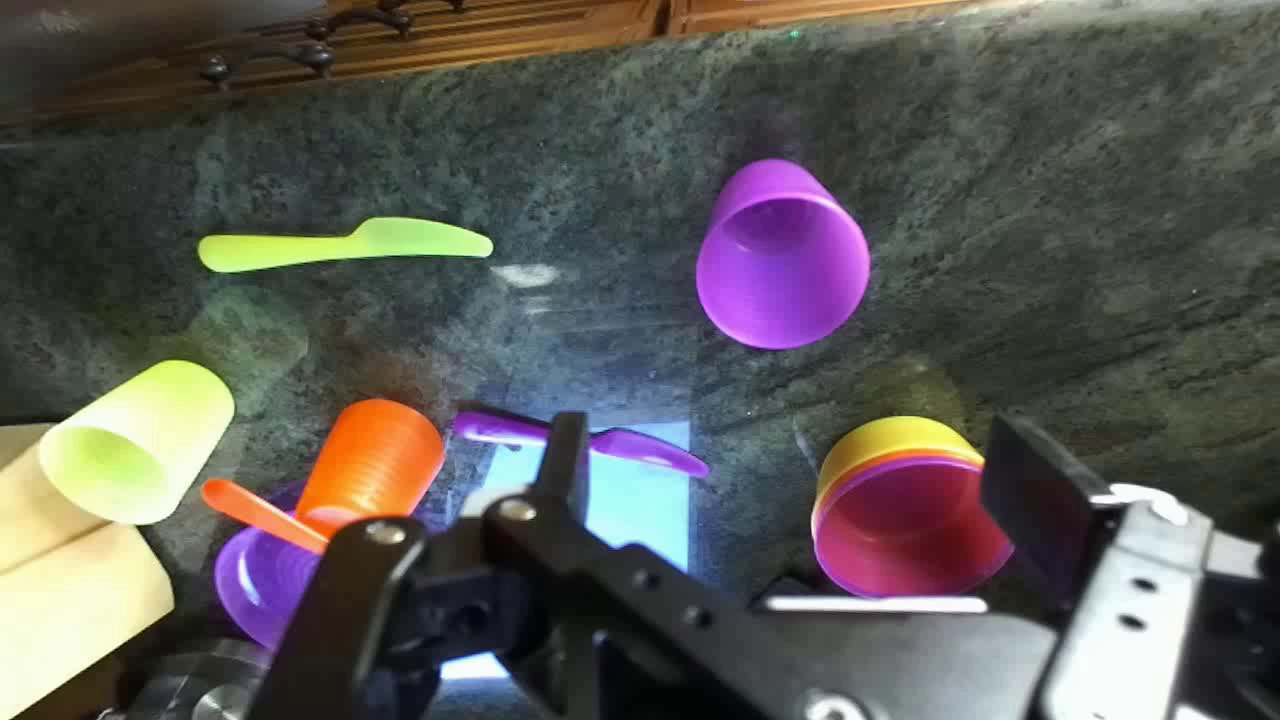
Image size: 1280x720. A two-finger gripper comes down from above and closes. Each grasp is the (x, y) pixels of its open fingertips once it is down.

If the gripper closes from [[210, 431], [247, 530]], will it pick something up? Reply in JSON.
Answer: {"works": false, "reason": "off_balance"}

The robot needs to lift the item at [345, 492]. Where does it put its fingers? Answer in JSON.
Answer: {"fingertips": [[315, 442], [334, 539]]}

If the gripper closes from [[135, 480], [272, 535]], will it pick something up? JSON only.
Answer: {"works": false, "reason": "finger_hits_object"}

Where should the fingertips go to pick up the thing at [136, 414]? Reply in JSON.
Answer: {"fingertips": [[77, 392], [210, 483]]}

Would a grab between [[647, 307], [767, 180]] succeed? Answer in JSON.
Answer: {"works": false, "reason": "finger_hits_object"}

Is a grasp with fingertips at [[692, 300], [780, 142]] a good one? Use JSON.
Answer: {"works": true}

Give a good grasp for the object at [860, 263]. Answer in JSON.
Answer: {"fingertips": [[685, 270], [872, 227]]}

